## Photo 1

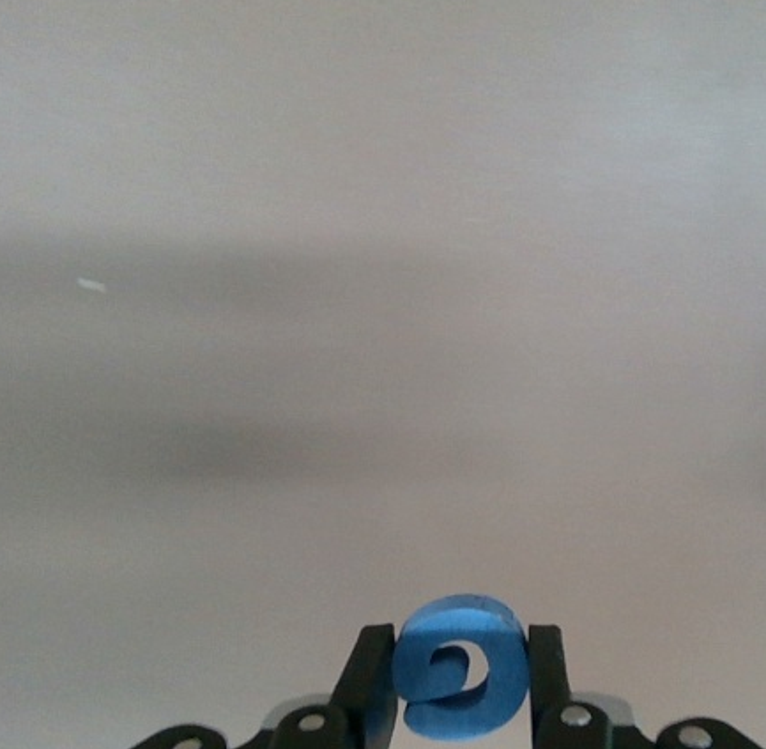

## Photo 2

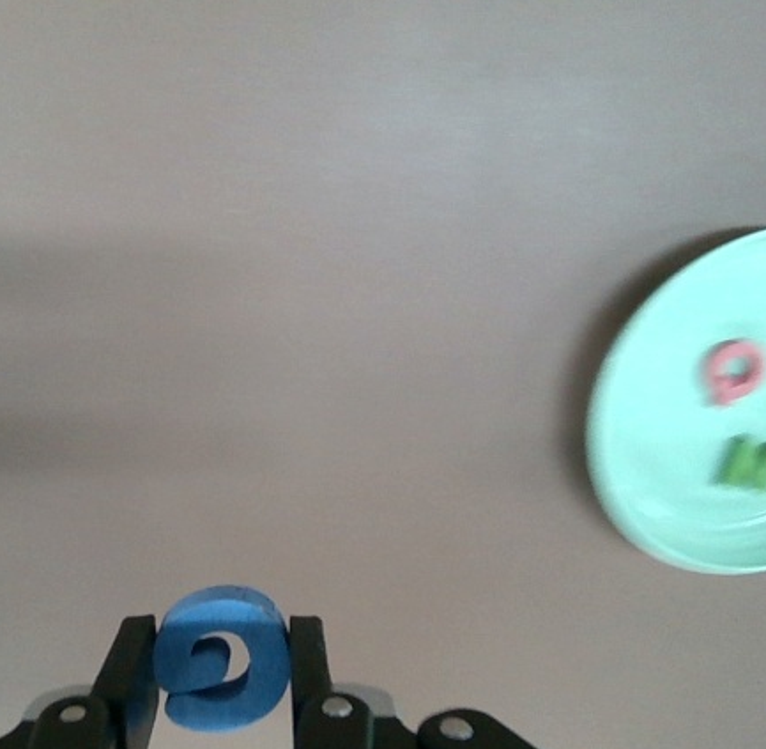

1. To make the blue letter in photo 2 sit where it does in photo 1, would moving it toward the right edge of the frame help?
yes
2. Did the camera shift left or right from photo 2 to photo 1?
left
